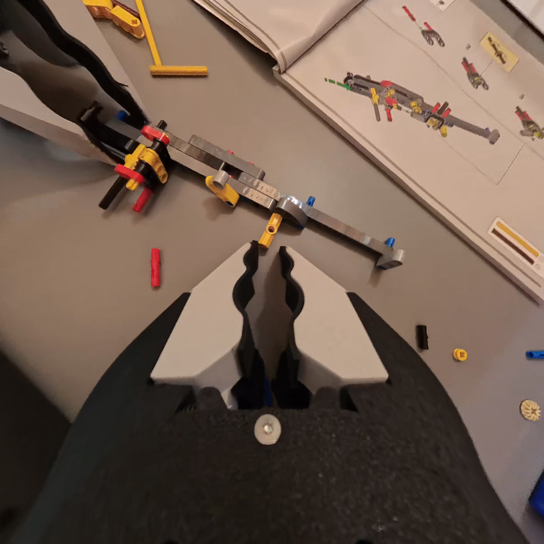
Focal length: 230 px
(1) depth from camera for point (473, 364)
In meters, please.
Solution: about 0.161m
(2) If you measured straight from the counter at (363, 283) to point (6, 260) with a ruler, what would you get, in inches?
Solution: about 8.7in
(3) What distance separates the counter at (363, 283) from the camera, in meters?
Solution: about 0.160m
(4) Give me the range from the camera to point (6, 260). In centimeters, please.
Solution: about 13.3cm
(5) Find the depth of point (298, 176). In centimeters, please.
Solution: about 16.6cm
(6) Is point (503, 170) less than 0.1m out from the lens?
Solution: no
